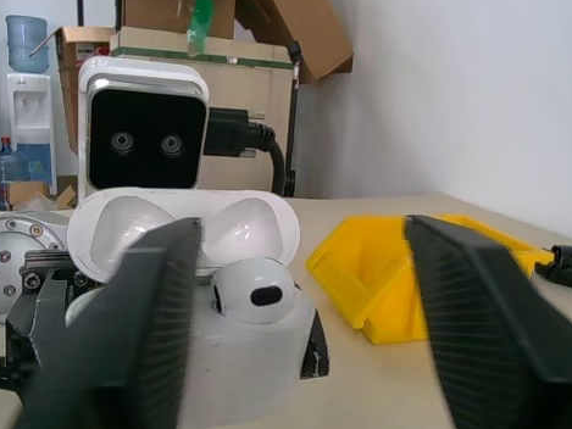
Estimate the distance between the camera and the earbud at pixel (251, 293). Round it.
10 cm
Can you tell how far the point at (34, 383) is from the camera? Round it.
6 cm
Say whether the point at (439, 184) sits closer to the lens than the point at (185, 81) does.
No
Depth of the point at (259, 412) from the viewer? Round it.
11 cm
Could you estimate how far the point at (209, 290) is from the camera? Round it.
11 cm
